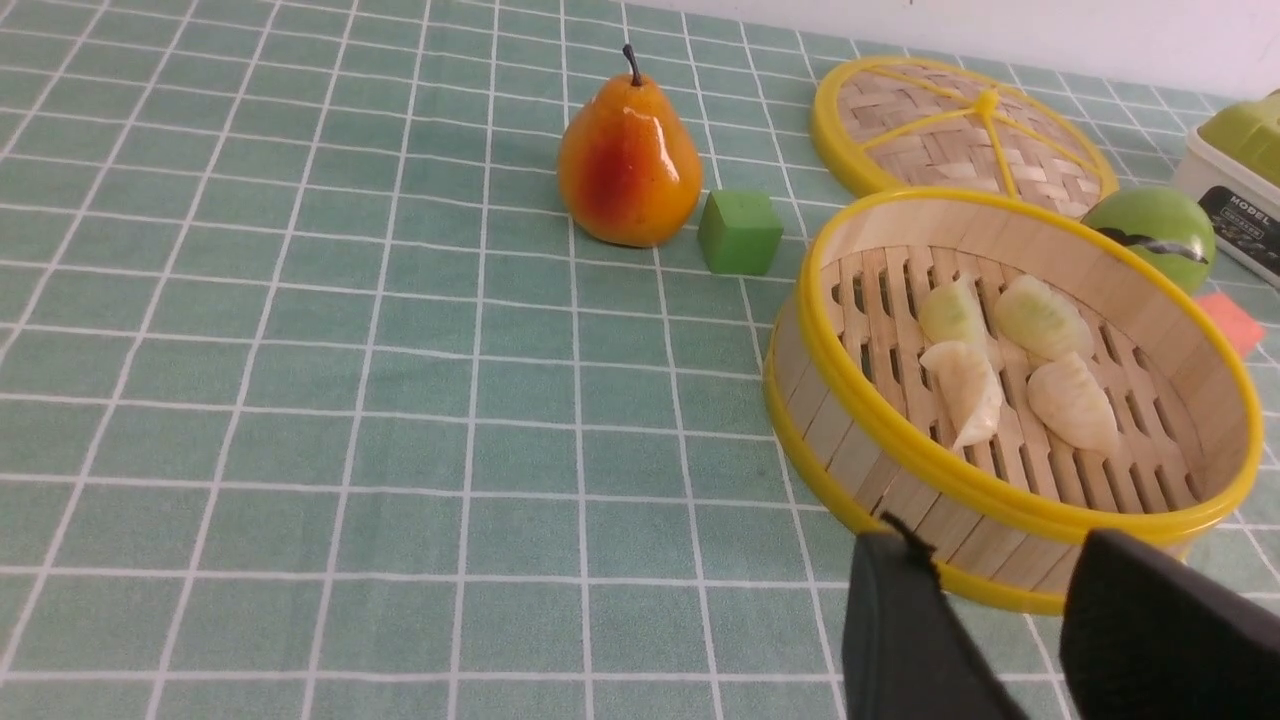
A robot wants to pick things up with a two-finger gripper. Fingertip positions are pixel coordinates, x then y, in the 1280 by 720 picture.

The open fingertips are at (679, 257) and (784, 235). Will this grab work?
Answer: No

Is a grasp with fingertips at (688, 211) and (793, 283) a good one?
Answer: No

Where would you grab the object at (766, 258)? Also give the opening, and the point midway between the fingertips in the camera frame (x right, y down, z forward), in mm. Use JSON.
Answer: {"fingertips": [[695, 262], [784, 255]], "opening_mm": 56, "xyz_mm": [53, -63, 509]}

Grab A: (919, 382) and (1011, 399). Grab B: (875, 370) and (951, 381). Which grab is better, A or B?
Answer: A

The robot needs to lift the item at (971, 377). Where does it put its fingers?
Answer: [[928, 394], [1007, 401]]

